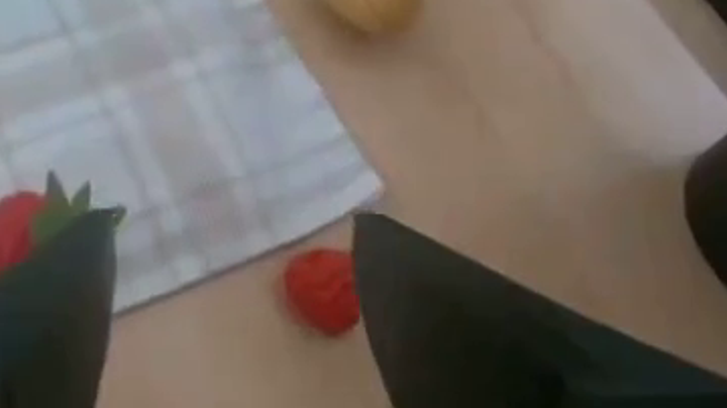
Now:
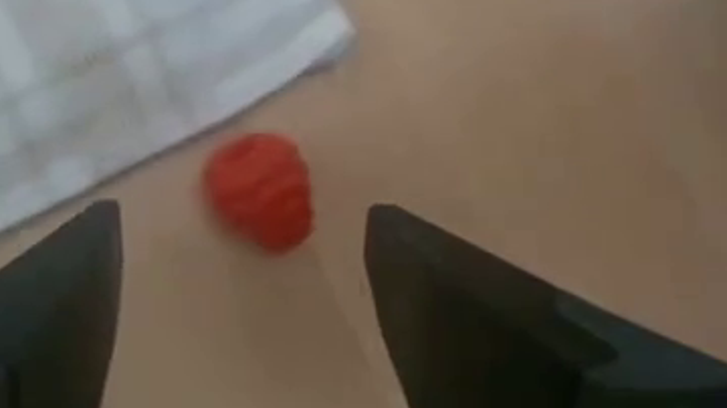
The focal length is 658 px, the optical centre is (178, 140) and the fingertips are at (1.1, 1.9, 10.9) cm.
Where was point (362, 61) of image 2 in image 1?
[389, 209]
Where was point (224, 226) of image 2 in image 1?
[295, 315]
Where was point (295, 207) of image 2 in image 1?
[349, 300]
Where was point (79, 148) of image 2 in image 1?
[196, 249]
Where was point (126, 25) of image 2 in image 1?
[235, 169]
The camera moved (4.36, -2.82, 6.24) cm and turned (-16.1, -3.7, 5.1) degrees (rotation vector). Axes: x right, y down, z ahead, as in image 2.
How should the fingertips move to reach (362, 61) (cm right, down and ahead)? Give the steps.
Match in image 1: (389, 209)
Lens distortion: small
Corrected for the turn = (389, 209) rotated by (16.1, 3.7, -5.1) degrees = (438, 0)
Shift in x = 438 - 362 = 76 px
Pixels from centre = 438 - 178 = 260 px
Depth = (focal length × move right - pixels from centre × move ahead) / shift = (658 × 4.36 - 260 × 6.24) / 76 = (2868.88 - 1622.4) / 76 = 1246.48 / 76 = 16.4 cm
Right of the camera = (x - centre x) × depth / focal length = (362 - 178) × 16.4 / 658 = 4.6 cm
Down from the camera = (y - centre y) × depth / focal length = (61 - 140) × 16.4 / 658 = -2.0 cm
From the fingertips = (right, down, depth) - fingertips = (4.6, -2.0, 16.4) - (1.1, 1.9, 10.9) = (3.5, -3.9, 5.5) cm
If I closed now, would that point be between the fingertips? no
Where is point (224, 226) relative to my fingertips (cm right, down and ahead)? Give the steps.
Match in image 1: (295, 315)
Lens distortion: small
Corrected for the turn = (295, 315) rotated by (16.1, 3.7, -5.1) degrees = (342, 115)
Shift in x = 342 - 224 = 118 px
Pixels from centre = 342 - 178 = 164 px
Depth = (focal length × move right - pixels from centre × move ahead) / shift = (658 × 4.36 - 164 × 6.24) / 118 = (2868.88 - 1023.36) / 118 = 1845.52 / 118 = 15.6 cm
Right of the camera = (x - centre x) × depth / focal length = (224 - 178) × 15.6 / 658 = 1.1 cm
Down from the camera = (y - centre y) × depth / focal length = (226 - 140) × 15.6 / 658 = 2.0 cm
From the fingertips = (right, down, depth) - fingertips = (1.1, 2.0, 15.6) - (1.1, 1.9, 10.9) = (0.0, 0.1, 4.7) cm
If I closed now, would that point be between the fingertips? no
